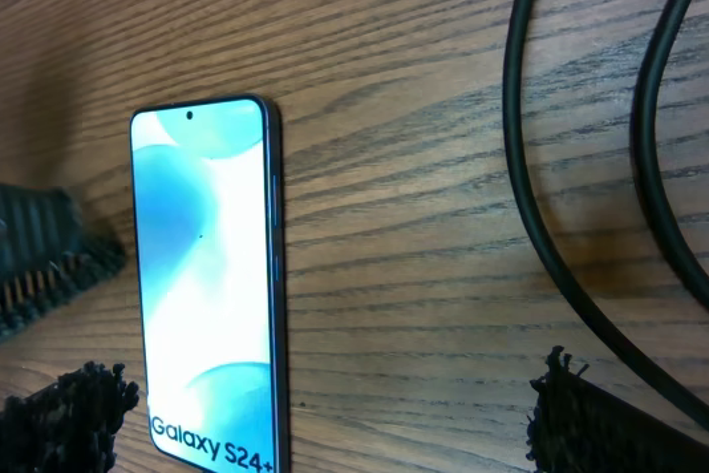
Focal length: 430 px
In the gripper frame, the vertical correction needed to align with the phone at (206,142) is 0.033m up.
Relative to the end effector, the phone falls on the left.
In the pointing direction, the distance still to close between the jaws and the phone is 0.095m.
